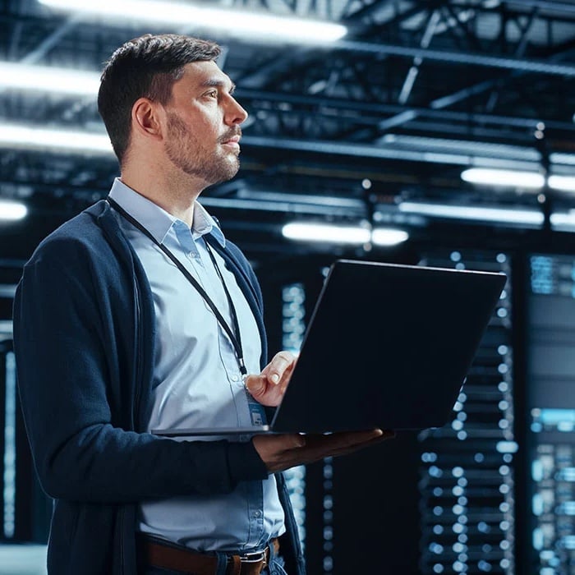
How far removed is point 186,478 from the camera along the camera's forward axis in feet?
7.90

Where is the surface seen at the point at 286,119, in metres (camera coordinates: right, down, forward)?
(-0.02, -2.54, 26.11)

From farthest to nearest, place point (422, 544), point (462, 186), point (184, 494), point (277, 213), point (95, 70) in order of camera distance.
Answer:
point (462, 186)
point (95, 70)
point (277, 213)
point (422, 544)
point (184, 494)

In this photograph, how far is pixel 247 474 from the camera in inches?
95.5

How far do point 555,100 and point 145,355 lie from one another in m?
22.5

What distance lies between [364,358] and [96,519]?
0.46m

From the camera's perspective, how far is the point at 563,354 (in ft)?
32.3

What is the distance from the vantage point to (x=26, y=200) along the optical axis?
22.4 metres

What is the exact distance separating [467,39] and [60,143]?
17.8 feet

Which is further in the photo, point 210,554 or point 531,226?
point 531,226

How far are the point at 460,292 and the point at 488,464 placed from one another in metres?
8.14

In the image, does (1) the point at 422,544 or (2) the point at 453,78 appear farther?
(2) the point at 453,78

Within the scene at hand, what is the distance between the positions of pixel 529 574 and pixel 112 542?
7217mm

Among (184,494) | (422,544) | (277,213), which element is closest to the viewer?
(184,494)

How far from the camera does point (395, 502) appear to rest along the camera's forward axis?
9.83 meters

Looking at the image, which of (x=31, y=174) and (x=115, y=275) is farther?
(x=31, y=174)

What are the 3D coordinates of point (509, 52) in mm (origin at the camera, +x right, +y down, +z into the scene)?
(2619, -2764, 20332)

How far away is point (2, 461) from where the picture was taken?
28604mm

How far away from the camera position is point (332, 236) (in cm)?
2031

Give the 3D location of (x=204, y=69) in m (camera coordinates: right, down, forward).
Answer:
(-0.14, -0.36, 2.85)

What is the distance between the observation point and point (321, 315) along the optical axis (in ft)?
7.54

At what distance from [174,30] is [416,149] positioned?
9.36 meters

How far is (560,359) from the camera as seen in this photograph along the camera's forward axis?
9858mm
